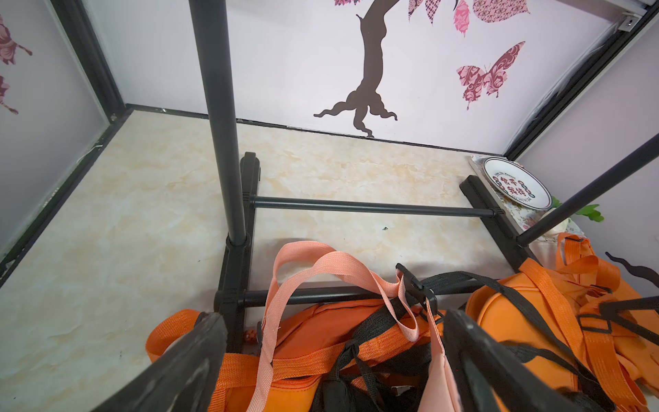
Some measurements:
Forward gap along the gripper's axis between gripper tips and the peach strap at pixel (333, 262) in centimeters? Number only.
17.9

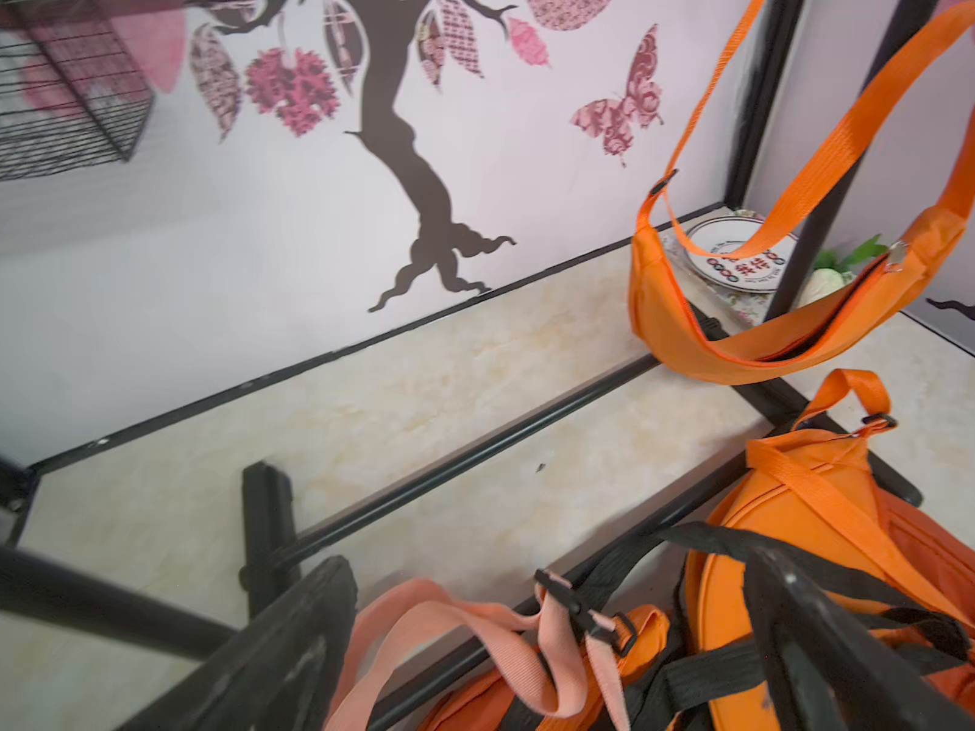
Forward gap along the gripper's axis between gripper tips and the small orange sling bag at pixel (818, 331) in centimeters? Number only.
27.9

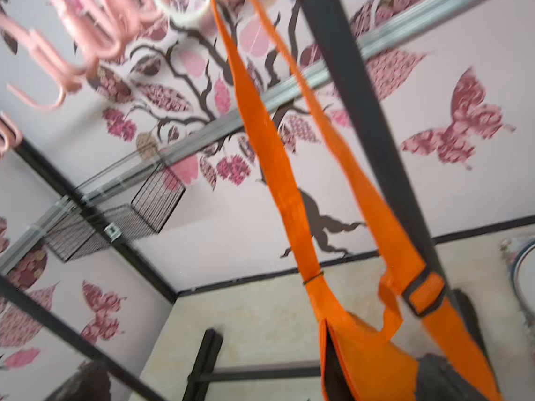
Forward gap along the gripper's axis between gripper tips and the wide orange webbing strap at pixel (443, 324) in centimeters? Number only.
8.7

